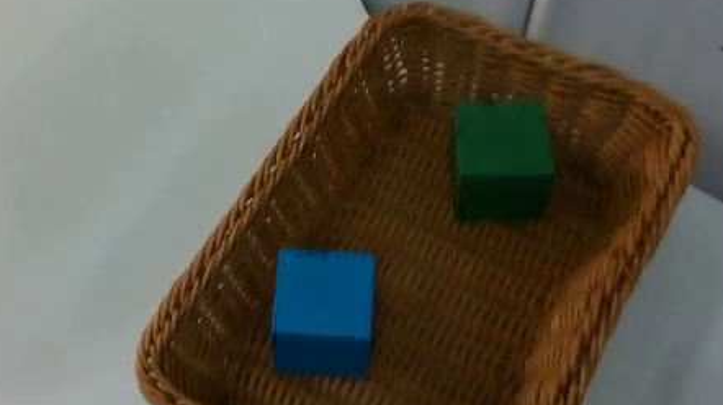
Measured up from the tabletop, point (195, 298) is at 62 millimetres.
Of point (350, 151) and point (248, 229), point (248, 229) is higher.
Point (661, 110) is 67 millimetres above the tabletop.
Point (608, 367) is 0 millimetres above the tabletop.
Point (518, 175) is 63 millimetres above the tabletop.
